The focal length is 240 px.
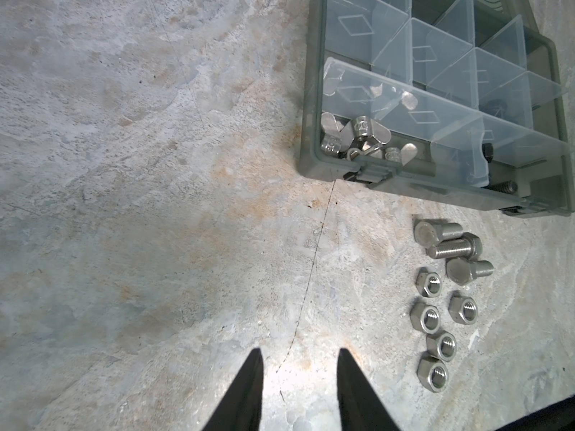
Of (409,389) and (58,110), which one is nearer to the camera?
(58,110)

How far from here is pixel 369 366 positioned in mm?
203

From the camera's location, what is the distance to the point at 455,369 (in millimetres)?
227

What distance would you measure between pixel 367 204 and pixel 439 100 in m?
0.098

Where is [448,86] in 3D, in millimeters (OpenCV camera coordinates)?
(163, -121, 237)

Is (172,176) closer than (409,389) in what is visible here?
Yes

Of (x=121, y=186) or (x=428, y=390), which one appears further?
(x=428, y=390)

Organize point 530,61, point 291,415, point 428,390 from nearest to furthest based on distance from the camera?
point 291,415 < point 428,390 < point 530,61

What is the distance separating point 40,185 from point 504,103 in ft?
1.350

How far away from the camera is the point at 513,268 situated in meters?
0.268

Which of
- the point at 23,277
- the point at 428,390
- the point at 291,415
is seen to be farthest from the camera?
the point at 428,390

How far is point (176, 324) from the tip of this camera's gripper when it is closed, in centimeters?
11.4

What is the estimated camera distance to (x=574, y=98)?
1.178 feet

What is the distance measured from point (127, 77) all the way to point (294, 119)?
13.0cm

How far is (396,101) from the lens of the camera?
7.89 inches

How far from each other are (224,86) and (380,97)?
13.0cm

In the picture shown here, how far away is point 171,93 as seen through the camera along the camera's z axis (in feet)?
0.643

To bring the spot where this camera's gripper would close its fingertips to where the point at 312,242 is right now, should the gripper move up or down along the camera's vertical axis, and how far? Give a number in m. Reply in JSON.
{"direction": "up", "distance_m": 0.030}

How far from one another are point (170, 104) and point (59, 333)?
0.527 ft

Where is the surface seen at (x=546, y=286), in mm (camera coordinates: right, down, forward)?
(319, 81, 279)

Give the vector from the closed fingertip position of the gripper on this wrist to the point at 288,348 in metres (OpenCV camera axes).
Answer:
(-0.003, 0.045, 0.096)

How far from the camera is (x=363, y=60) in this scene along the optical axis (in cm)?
24.7

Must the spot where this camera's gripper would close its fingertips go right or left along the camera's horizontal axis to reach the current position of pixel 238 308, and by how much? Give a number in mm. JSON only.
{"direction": "left", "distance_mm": 41}

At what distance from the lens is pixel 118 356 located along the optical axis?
16.0 cm

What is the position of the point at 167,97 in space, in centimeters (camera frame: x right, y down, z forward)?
(-9.2, -8.5, 19.5)

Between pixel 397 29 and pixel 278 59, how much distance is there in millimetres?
106

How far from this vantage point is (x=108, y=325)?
162 mm
